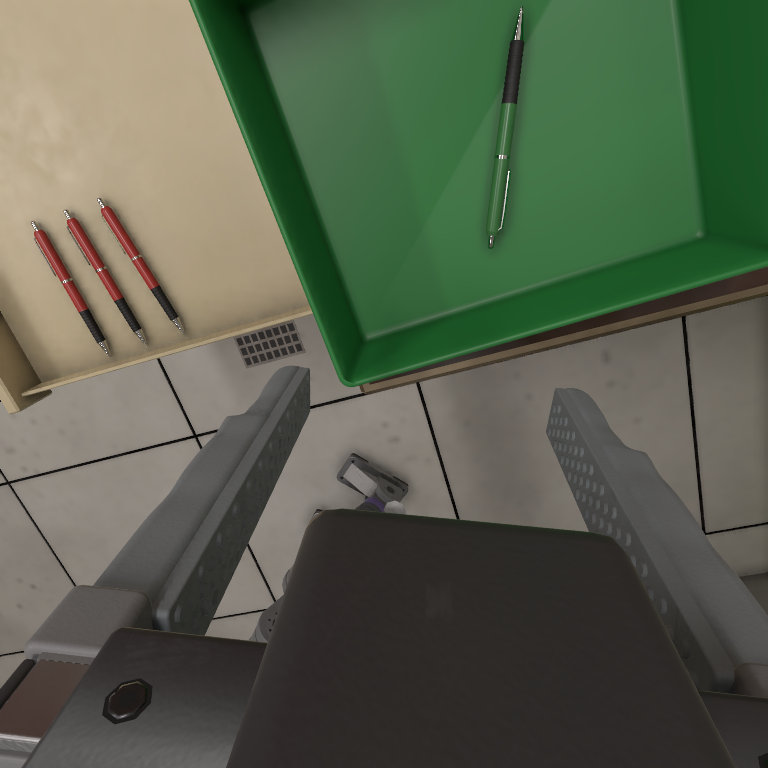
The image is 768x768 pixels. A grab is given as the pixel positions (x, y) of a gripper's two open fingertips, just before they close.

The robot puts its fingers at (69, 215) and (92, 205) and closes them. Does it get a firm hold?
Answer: No

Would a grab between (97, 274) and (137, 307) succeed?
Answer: No

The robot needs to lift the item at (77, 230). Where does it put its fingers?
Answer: [[97, 285], [122, 272]]

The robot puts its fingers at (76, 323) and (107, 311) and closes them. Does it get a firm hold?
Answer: Yes

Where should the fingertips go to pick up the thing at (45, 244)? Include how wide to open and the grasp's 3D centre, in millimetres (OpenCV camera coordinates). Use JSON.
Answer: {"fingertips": [[64, 296], [88, 284]], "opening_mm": 31, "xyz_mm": [-304, -92, 495]}

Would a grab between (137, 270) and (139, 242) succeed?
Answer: No

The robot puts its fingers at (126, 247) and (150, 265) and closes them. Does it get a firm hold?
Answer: No

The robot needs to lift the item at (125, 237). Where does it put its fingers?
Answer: [[133, 275], [158, 260]]

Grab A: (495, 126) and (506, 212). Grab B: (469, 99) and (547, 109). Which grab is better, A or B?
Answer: B

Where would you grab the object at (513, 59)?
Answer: [[479, 137], [528, 139]]

